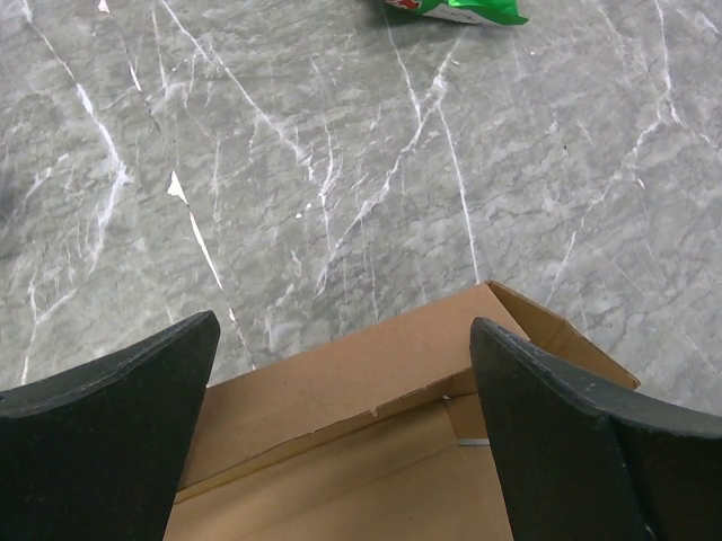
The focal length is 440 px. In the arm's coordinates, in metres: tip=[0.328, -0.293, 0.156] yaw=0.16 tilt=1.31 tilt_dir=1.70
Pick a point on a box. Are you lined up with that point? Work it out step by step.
Box: pixel (354, 438)
Where the gripper would land, going straight down: (339, 335)
Error right in the picture ~ 0.020 m
Error up in the picture ~ -0.027 m
Picture right, in the arm's axes = (cos(yaw), sin(yaw)) = (cos(0.16), sin(0.16)) = (0.987, 0.159)
Picture up, in the arm's axes = (-sin(yaw), cos(yaw)) = (-0.159, 0.987)
Move = error right * picture right + error up * picture up = 0.020 * (0.987, 0.159) + (-0.027) * (-0.159, 0.987) = (0.024, -0.023) m
Goal = tip + move = (0.328, -0.293) + (0.024, -0.023) = (0.352, -0.316) m
Length of the move = sqrt(0.024**2 + (-0.023)**2) = 0.033 m
Lined up (within 0.02 m)? 0.033 >= 0.02, so no
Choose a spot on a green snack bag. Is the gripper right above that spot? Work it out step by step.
Green snack bag: pixel (500, 16)
Where the gripper would land, going straight down: (339, 335)
Error right in the picture ~ 0.136 m
Error up in the picture ~ 0.320 m
Picture right, in the arm's axes = (cos(yaw), sin(yaw)) = (cos(0.16), sin(0.16)) = (0.987, 0.159)
Picture up, in the arm's axes = (-sin(yaw), cos(yaw)) = (-0.159, 0.987)
Move = error right * picture right + error up * picture up = 0.136 * (0.987, 0.159) + 0.320 * (-0.159, 0.987) = (0.083, 0.337) m
Goal = tip + move = (0.328, -0.293) + (0.083, 0.337) = (0.411, 0.044) m
Length of the move = sqrt(0.083**2 + 0.337**2) = 0.347 m
Lined up (within 0.02 m)? 0.347 >= 0.02, so no
